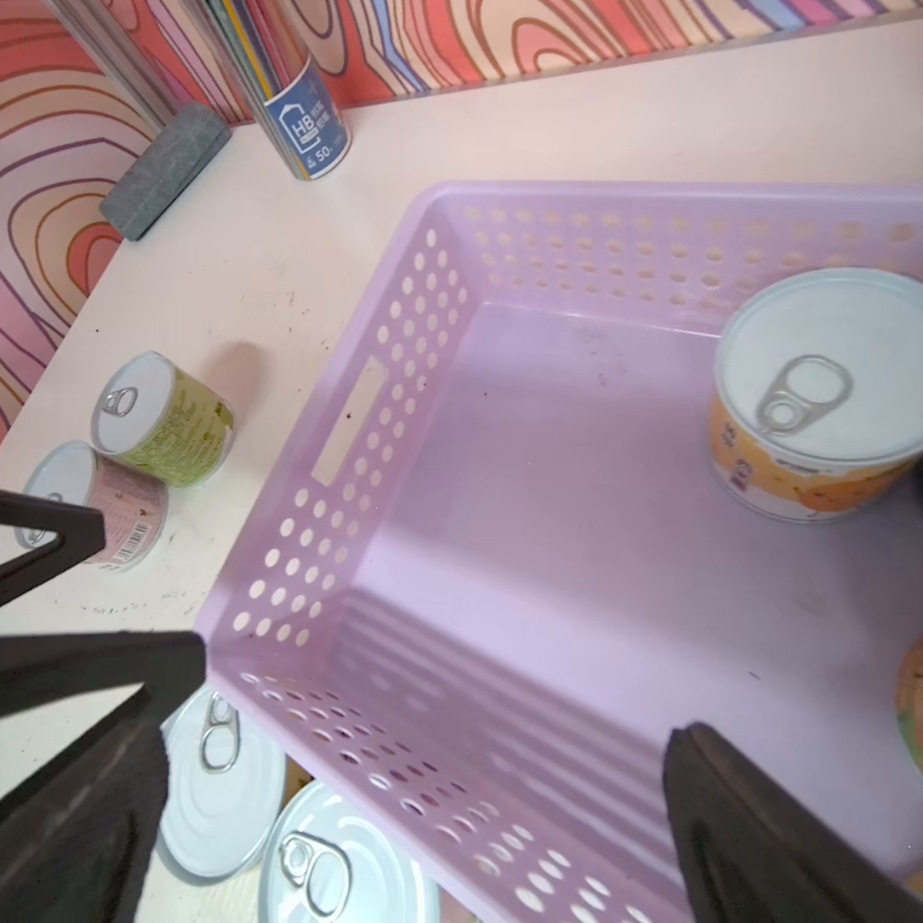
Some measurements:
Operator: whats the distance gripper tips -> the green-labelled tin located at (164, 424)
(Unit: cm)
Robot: Approx. 31.6 cm.
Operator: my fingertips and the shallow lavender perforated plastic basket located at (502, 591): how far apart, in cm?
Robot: Approx. 17.7 cm.
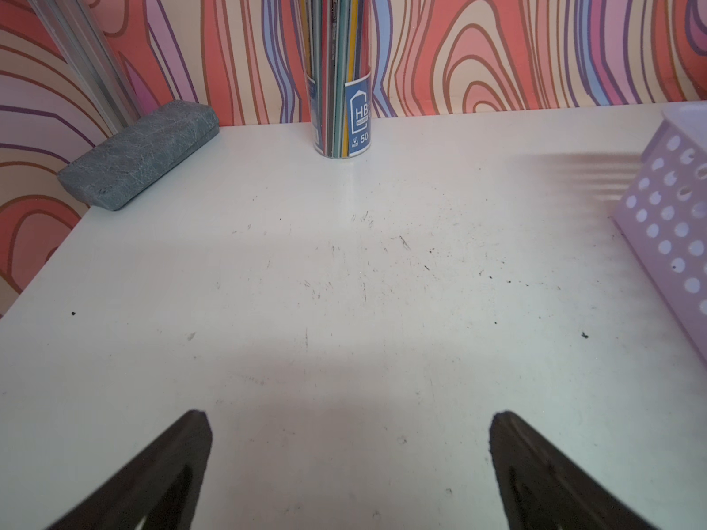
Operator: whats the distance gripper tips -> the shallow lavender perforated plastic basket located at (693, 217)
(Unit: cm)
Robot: Approx. 23.6 cm.
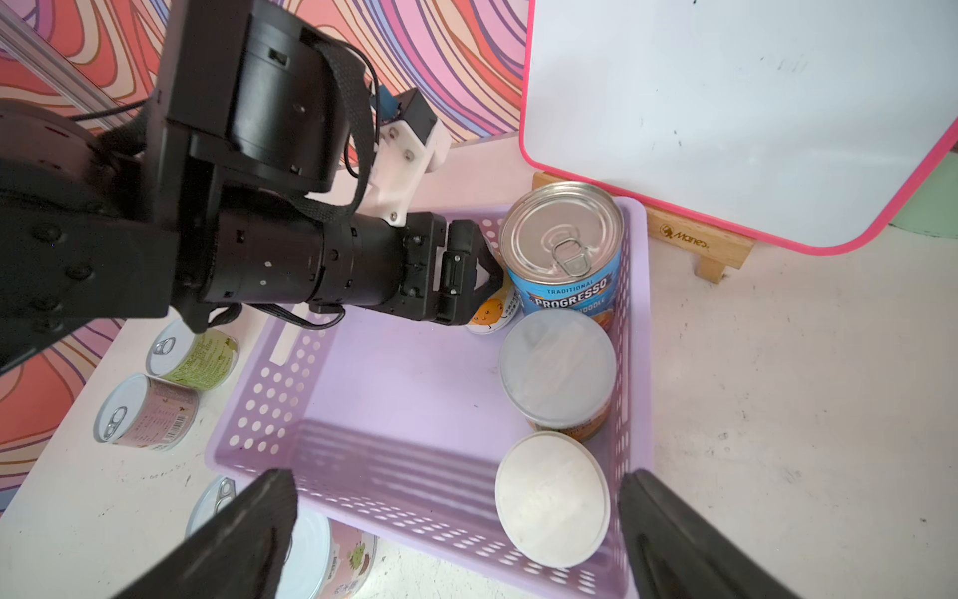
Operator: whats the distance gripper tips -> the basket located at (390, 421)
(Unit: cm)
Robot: Approx. 26.2 cm.
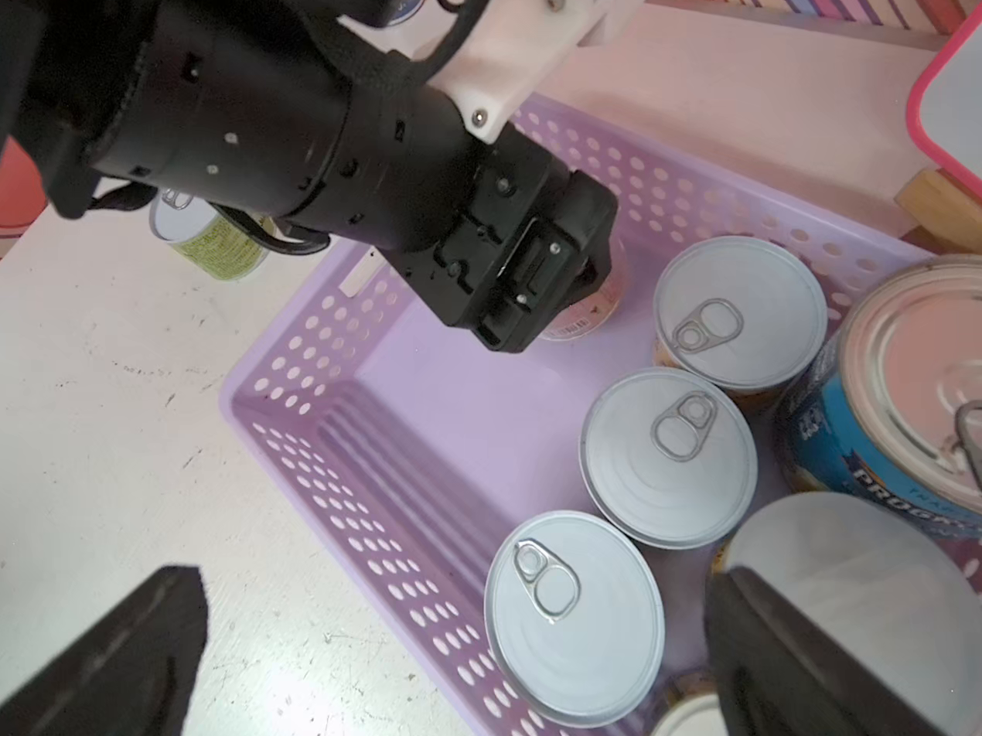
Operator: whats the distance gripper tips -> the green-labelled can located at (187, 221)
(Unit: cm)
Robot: Approx. 39.7 cm.
